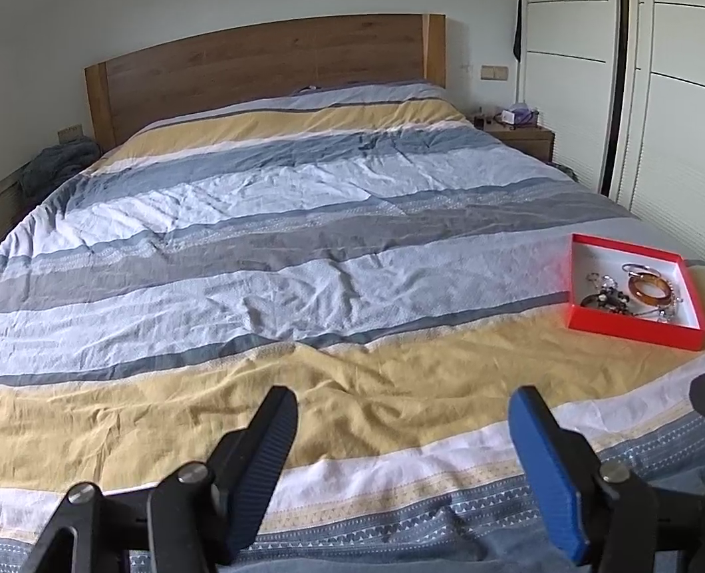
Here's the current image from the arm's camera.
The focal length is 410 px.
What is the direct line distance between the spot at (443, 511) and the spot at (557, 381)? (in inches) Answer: ~8.2 inches
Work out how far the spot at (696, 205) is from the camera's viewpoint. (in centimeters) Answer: The depth is 105.7 centimeters.
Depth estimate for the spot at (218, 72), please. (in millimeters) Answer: 1719 millimeters, roughly.
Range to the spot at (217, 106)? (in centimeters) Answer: About 179.4 centimeters from the camera.
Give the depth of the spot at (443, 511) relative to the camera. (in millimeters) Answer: 293 millimeters from the camera.
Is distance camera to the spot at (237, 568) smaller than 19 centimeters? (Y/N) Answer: N
